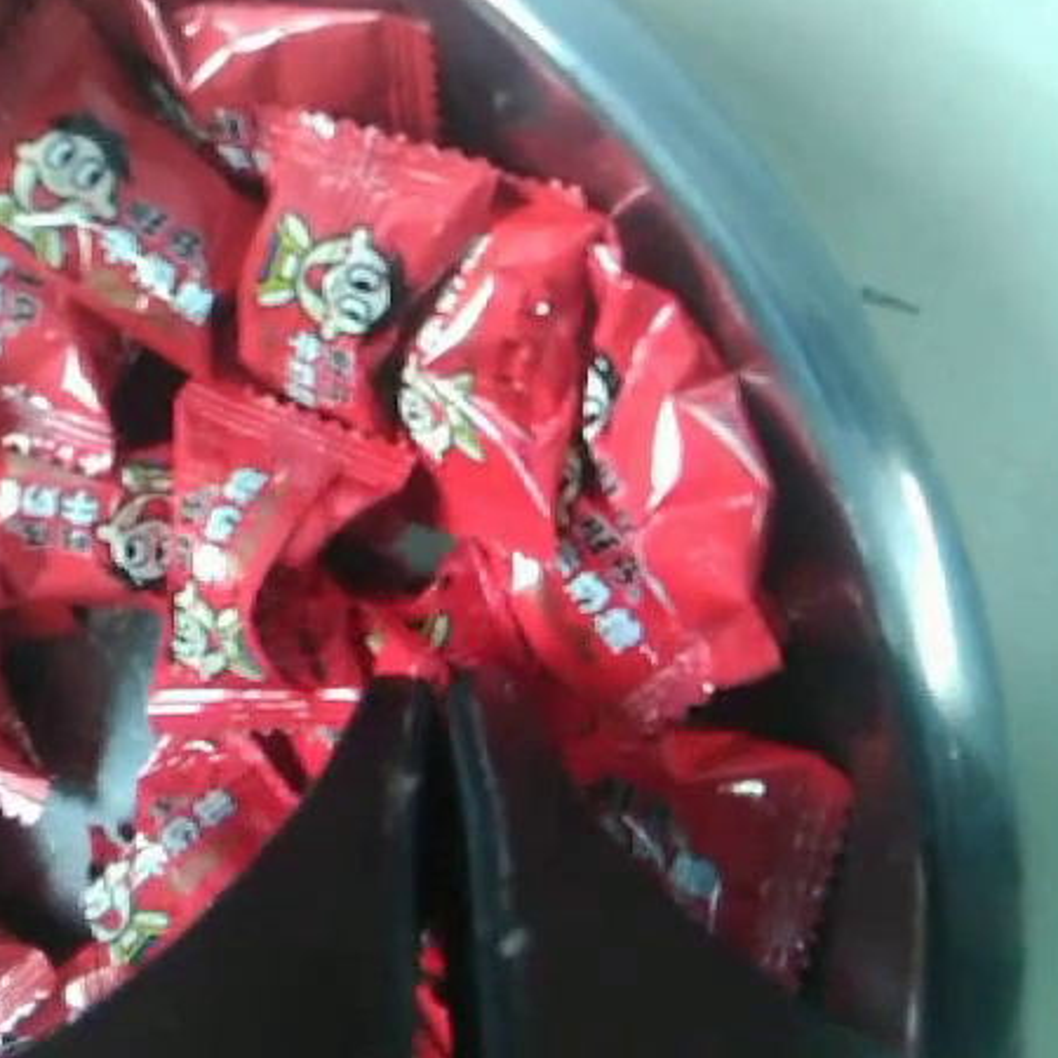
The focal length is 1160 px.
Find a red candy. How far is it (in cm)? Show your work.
Location: (372, 212)
Edge pixels: (309, 405), (390, 137)
Span in the image = √((390 - 309)² + (405 - 137)²) = 280 px
Physical span ≈ 3.2 cm
Depth = focal length × physical span / span in the image = 1160 × 3.2 / 280 = 13.3 cm
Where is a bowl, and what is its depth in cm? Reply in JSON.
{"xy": [560, 90], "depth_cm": 10.5}
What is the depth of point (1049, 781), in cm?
12.9
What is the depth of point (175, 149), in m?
0.133
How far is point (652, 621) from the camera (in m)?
0.122
